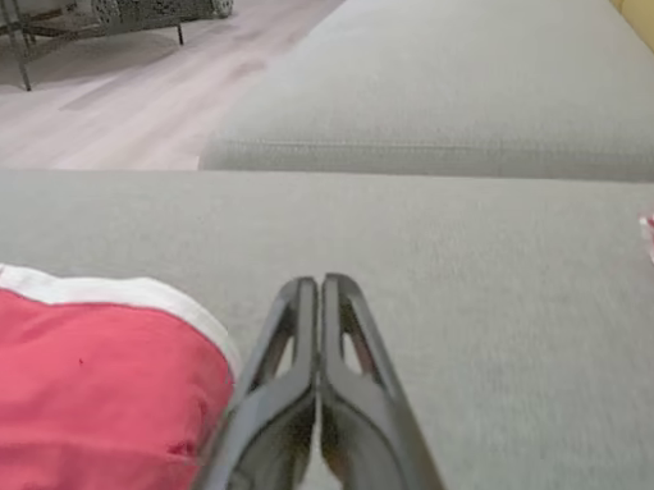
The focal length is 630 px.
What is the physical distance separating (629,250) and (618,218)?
44mm

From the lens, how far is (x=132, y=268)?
37.3cm

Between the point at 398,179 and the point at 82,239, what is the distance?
0.761 feet

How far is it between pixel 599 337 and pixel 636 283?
0.172 feet

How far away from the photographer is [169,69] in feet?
7.535

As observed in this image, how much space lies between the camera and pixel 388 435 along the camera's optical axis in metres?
0.073

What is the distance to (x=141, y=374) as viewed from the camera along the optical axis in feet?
0.783

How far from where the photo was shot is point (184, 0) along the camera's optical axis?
3009 millimetres

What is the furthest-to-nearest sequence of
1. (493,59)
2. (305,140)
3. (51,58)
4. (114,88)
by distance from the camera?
(51,58)
(114,88)
(493,59)
(305,140)

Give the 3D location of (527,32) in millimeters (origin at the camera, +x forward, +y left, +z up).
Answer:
(897, -284, 301)

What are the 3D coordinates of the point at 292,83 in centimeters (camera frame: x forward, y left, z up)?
(78.0, 4.3, 20.0)

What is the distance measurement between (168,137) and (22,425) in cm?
153.0

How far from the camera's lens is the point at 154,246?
1.307 feet

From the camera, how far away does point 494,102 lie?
0.676 meters

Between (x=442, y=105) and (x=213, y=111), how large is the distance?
1.282 metres

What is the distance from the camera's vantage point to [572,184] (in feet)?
1.525

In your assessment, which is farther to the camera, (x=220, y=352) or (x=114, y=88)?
(x=114, y=88)

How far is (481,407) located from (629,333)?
0.085 meters

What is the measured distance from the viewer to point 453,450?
9.61 inches

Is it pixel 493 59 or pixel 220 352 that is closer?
pixel 220 352

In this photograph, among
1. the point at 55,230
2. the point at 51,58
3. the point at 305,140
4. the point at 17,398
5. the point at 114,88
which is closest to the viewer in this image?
the point at 17,398

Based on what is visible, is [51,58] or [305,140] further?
[51,58]

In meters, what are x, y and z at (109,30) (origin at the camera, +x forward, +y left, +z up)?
(2.734, 0.955, 0.944)
